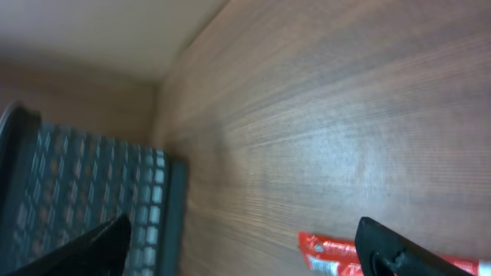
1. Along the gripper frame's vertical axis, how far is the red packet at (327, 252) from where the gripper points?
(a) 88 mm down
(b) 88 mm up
(a)
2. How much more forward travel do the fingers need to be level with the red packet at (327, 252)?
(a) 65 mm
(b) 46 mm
(a)
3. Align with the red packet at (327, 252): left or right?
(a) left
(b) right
(b)
